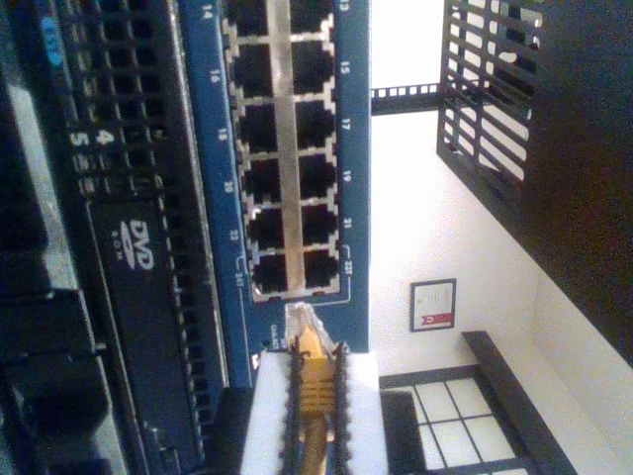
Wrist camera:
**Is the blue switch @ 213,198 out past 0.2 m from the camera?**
no

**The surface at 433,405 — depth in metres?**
That's 4.044 m.

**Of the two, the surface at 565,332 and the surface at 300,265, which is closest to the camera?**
The surface at 300,265 is in front.

